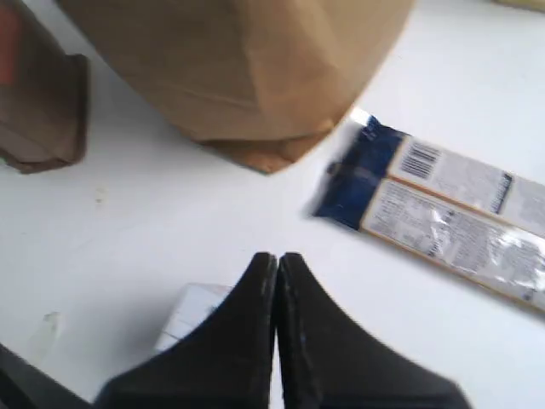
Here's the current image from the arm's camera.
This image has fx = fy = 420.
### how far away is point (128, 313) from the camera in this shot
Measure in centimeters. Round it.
35 cm

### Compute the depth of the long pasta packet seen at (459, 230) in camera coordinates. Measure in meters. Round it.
0.31 m

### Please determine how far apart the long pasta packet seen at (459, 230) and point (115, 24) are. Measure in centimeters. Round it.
26 cm

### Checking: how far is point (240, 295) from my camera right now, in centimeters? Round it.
9 cm

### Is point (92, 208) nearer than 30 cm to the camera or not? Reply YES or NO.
NO

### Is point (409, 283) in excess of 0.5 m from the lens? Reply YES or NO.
NO

